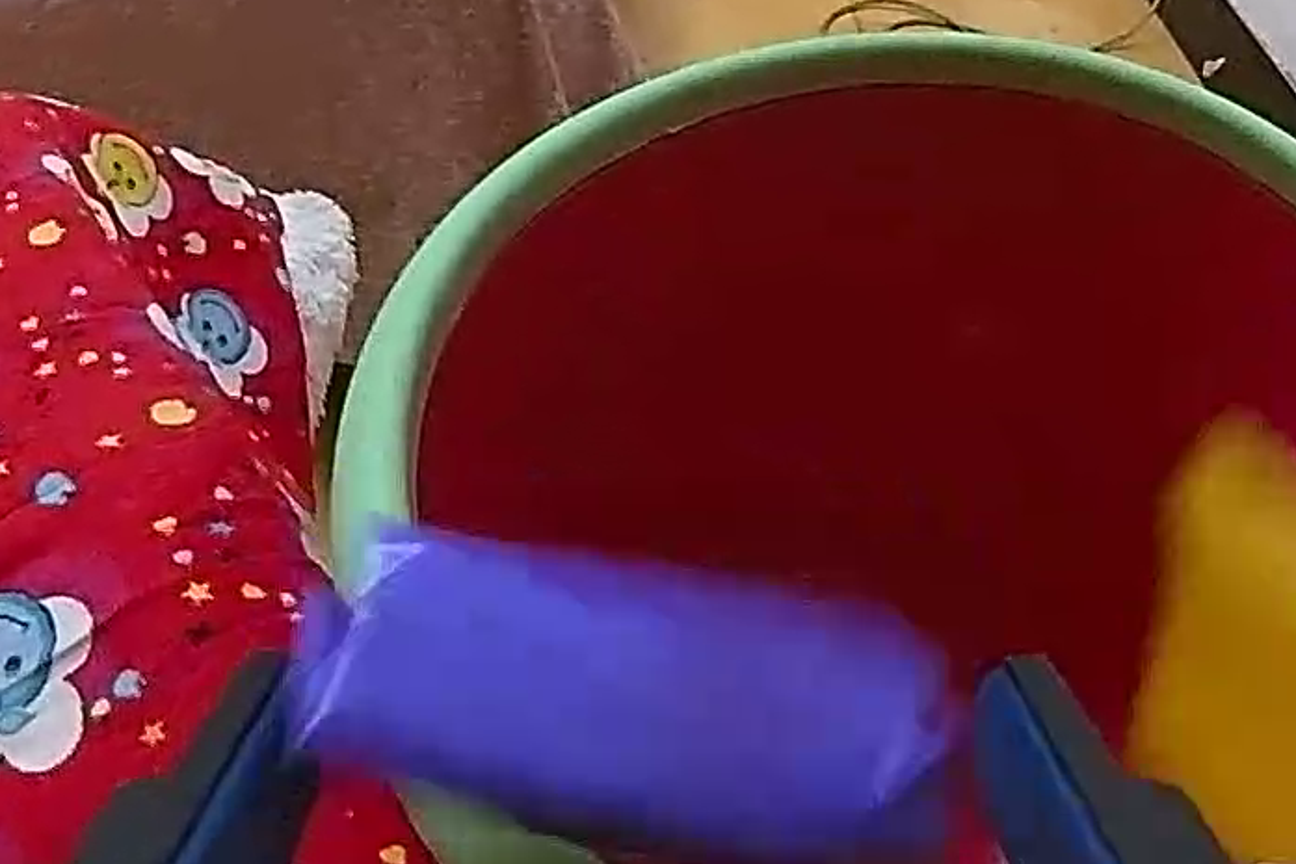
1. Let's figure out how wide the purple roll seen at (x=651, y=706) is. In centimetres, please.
2.8 centimetres
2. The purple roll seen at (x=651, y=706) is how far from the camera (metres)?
Depth: 0.103 metres.
